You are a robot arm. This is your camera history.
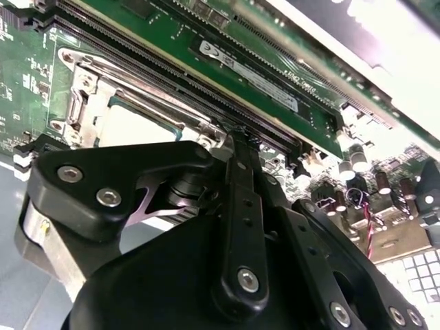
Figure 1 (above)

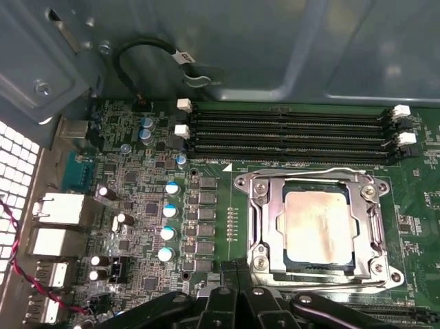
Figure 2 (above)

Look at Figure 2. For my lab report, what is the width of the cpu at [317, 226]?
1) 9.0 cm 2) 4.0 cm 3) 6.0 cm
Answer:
2
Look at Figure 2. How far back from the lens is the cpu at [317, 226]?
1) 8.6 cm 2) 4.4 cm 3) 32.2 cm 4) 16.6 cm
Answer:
4
